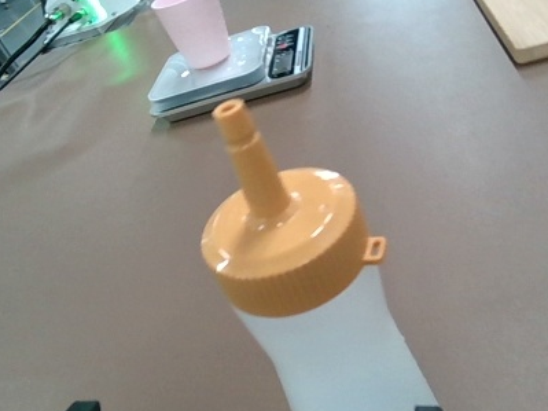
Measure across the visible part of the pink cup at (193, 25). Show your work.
Actual size ≈ 6.5 cm
Edge pixels: (169, 34), (222, 16)
Apparent size = √((222 - 169)² + (34 - 16)²) = 56 px
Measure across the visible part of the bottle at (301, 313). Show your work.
Actual size ≈ 4.6 cm
Edge pixels: (255, 337), (378, 274)
Apparent size = √((378 - 255)² + (337 - 274)²) = 138 px
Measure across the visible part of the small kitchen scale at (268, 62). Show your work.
Actual size ≈ 20.5 cm
Edge pixels: (149, 94), (312, 46)
Apparent size = √((312 - 149)² + (94 - 46)²) = 170 px
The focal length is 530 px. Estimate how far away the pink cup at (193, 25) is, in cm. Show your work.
Distance from the camera = focal length · actual size / apparent size = 530 · 6.5 / 56 = 61.5 cm
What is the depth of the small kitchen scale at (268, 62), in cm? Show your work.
Distance from the camera = focal length · actual size / apparent size = 530 · 20.5 / 170 = 63.9 cm
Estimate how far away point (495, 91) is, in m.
0.477
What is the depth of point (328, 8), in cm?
78.2
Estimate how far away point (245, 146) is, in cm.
15.2
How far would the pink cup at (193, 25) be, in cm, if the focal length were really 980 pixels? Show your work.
Distance from the camera = focal length · actual size / apparent size = 980 · 6.5 / 56 = 113.8 cm
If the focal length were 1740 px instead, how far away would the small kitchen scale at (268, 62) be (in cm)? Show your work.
Distance from the camera = focal length · actual size / apparent size = 1740 · 20.5 / 170 = 209.8 cm
